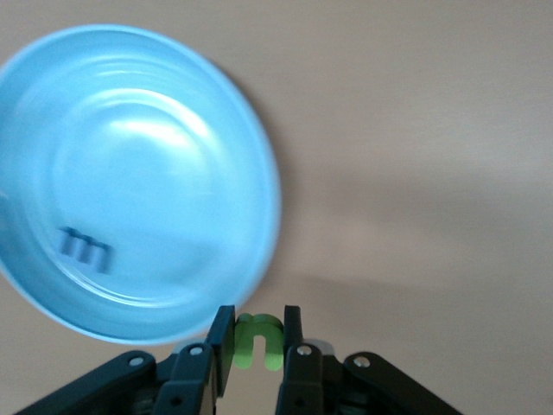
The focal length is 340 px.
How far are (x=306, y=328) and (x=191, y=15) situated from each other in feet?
0.731

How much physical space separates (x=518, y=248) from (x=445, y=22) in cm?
15.1

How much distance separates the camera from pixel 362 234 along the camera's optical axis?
0.226 m

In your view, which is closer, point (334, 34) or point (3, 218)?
point (334, 34)

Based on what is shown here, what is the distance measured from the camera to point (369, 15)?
0.198 meters

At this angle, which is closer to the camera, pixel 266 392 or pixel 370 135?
pixel 370 135

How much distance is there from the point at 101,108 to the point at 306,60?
136mm

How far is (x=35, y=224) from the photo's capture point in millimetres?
235

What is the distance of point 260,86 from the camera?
0.211m

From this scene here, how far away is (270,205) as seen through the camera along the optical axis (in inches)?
7.80

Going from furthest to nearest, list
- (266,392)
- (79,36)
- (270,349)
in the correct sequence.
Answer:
1. (266,392)
2. (79,36)
3. (270,349)

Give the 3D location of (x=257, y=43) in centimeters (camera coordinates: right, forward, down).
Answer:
(-1.4, 20.6, -10.4)

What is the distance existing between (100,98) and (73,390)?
182 millimetres

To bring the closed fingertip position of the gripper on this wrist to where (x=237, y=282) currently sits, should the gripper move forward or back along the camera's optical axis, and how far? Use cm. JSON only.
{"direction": "forward", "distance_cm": 5.2}

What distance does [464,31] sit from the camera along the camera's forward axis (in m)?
0.195

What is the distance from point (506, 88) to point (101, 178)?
0.265 meters

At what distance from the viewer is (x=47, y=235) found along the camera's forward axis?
23.8cm

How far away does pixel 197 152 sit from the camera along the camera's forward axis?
217 mm

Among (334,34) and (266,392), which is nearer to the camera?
(334,34)

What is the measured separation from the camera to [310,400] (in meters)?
0.086

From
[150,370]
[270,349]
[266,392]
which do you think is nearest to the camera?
[150,370]

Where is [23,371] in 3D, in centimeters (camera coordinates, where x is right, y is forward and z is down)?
(-21.0, 27.4, 13.2)

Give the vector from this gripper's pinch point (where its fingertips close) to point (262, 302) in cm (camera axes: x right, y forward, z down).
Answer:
(-0.2, 7.7, 0.3)

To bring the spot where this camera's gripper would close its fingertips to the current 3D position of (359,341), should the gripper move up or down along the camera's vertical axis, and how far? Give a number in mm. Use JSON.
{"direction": "down", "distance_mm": 32}

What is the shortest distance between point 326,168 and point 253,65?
79mm

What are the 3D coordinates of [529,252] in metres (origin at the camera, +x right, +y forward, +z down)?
(0.165, 0.219, 0.028)

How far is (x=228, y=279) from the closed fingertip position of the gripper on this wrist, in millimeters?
65
